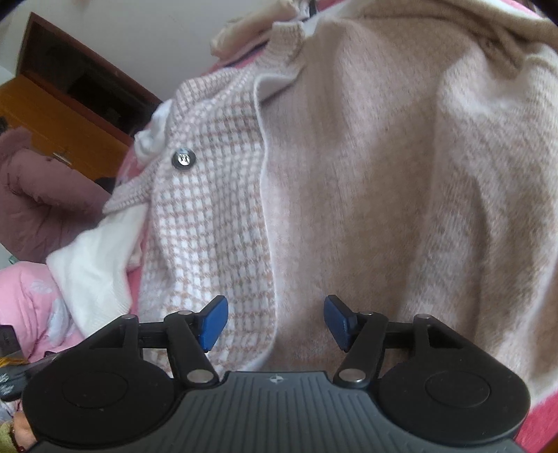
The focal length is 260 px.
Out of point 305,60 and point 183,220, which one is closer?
point 183,220

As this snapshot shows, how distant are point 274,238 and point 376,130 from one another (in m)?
0.106

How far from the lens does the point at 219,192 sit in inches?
8.68

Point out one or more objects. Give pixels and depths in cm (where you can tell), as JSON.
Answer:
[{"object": "wooden door", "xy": [66, 115]}, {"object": "round metal button", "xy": [182, 159], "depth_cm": 22.5}, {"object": "mauve padded coat", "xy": [45, 195]}]

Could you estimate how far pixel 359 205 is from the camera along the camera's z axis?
0.154 meters

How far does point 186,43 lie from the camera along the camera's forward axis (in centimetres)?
122.2

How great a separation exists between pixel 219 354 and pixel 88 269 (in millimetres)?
325

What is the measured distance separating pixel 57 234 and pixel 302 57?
73.0 centimetres

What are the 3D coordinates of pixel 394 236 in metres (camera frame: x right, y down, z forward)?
(0.066, -0.001, 0.134)

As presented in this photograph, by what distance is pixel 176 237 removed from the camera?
0.721ft

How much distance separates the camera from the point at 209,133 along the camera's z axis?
22.2 cm

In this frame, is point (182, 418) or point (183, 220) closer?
point (182, 418)

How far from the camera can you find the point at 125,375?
0.168 feet

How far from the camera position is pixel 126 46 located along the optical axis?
118.7 cm

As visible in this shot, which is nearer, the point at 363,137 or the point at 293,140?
the point at 363,137

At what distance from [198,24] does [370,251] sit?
1693mm

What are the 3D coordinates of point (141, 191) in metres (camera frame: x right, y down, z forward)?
(-0.213, -0.073, 0.364)

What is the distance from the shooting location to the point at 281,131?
0.238m
